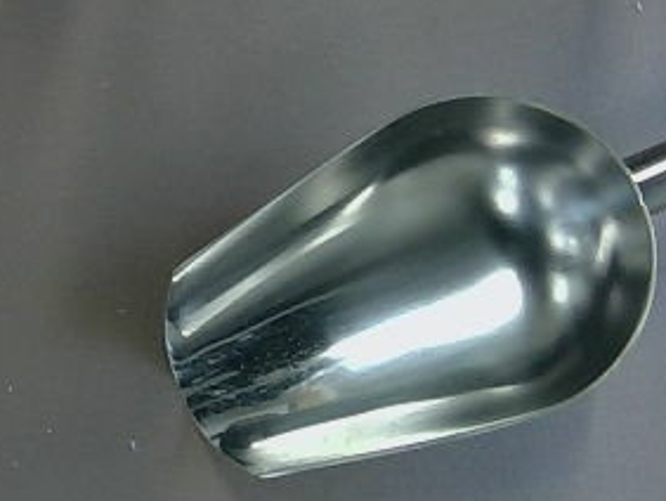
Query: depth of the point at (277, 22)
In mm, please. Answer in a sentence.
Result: In this image, the depth of the point at (277, 22) is roughly 372 mm.
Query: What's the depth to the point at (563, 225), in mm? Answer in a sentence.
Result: The distance between the lens and the point at (563, 225) is 337 mm.
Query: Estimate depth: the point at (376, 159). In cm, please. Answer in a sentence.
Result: Along the camera's viewing axis, the point at (376, 159) is 33.4 cm out.
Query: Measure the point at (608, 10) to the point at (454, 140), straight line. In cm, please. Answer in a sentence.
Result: The point at (454, 140) lies at a distance from the point at (608, 10) of about 9.0 cm.
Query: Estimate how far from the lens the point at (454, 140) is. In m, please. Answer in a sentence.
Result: The point at (454, 140) has a depth from the camera of 0.335 m.
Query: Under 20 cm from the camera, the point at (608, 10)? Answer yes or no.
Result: no
